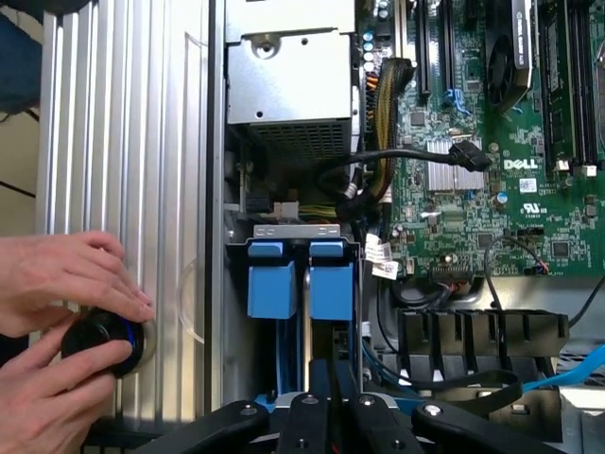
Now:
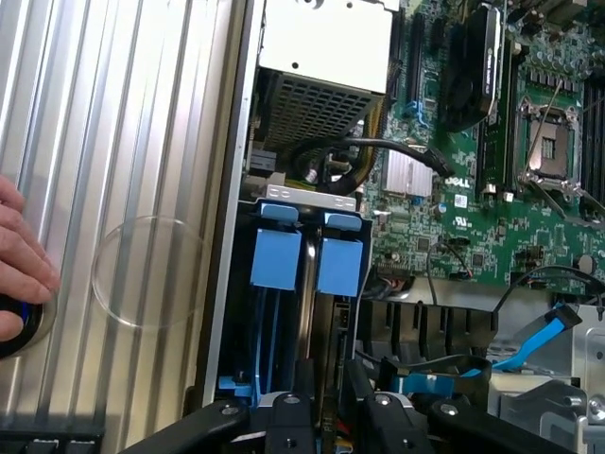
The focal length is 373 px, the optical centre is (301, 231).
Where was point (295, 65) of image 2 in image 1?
[259, 114]
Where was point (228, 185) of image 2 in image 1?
[211, 236]
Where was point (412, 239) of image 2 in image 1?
[471, 237]
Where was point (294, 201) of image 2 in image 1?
[279, 237]
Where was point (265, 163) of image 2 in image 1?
[258, 203]
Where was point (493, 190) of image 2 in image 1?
[566, 167]
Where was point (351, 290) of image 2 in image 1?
[344, 314]
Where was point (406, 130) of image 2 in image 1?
[448, 120]
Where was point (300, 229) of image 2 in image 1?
[294, 259]
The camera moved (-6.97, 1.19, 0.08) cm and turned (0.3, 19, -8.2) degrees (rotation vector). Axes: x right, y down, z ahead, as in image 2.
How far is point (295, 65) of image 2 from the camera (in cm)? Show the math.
Match in image 1: (259, 114)
Lens distortion: small
Without the rotation = (259, 114) rotated by (-0.3, -19, 8.2) degrees = (144, 91)
Shift in x = 144 − 295 = -151 px
Pixels from centre = 144 − 301 = -157 px
Depth = (focal length × move right − pixels from centre × move ahead) ÷ shift = (373 × (-6.97) − (-157) × 0.08) ÷ (-151) = (-2599.81 − (-12.56)) ÷ (-151) = -2587.25 ÷ (-151) = 17.1 cm
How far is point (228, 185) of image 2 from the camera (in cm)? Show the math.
Match in image 1: (211, 236)
Lens distortion: small
Without the rotation = (211, 236) rotated by (-0.3, -19, 8.2) degrees = (63, 214)
Shift in x = 63 − 228 = -165 px
Pixels from centre = 63 − 301 = -238 px
Depth = (focal length × move right − pixels from centre × move ahead) ÷ shift = (373 × (-6.97) − (-238) × 0.08) ÷ (-165) = (-2599.81 − (-19.04)) ÷ (-165) = -2580.77 ÷ (-165) = 15.6 cm
